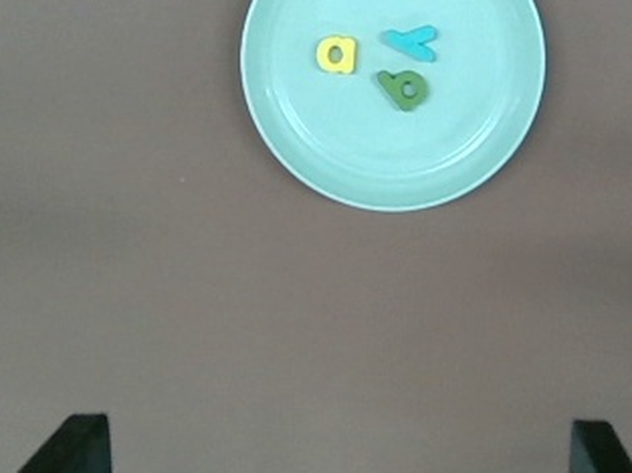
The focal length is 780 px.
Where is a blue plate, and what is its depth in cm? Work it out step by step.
Pixel: (390, 39)
Endpoints: (241, 59), (544, 59)
Apparent size = 544 - 241 = 303 px
True size ≈ 19.8 cm
Distance from the camera = focal length × true size / apparent size = 780 × 19.8 / 303 = 51.0 cm
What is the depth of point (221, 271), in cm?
57.5
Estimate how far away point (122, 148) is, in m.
0.55
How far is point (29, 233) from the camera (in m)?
0.57
